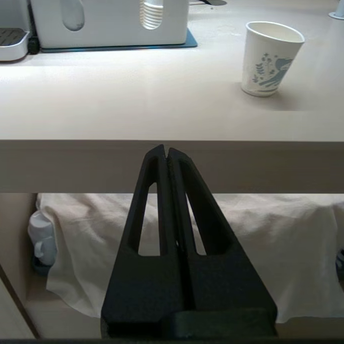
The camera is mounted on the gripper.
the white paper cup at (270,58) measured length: 101 mm
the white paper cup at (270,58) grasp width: 66 mm
